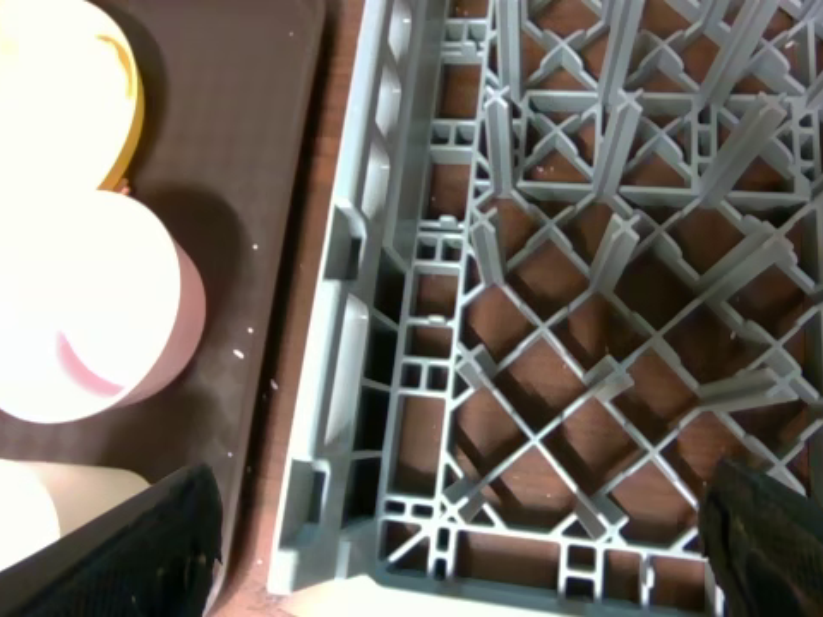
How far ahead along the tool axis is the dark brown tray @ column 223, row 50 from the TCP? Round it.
about 33 centimeters
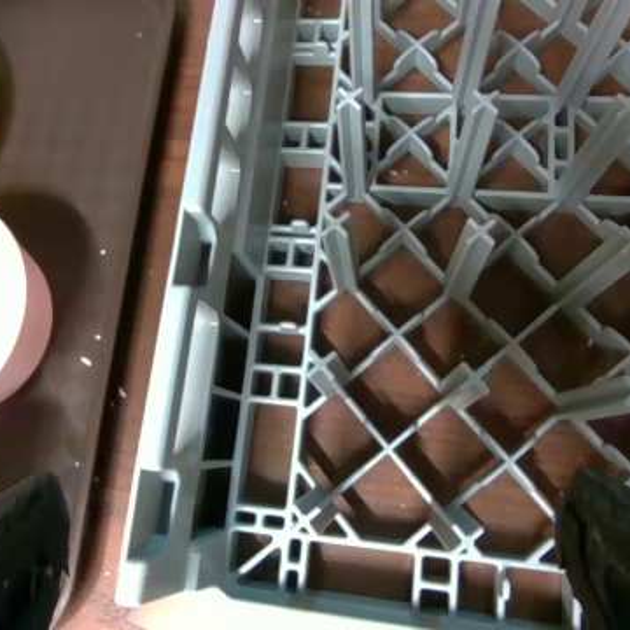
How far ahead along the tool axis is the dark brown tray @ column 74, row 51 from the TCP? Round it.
about 33 centimeters
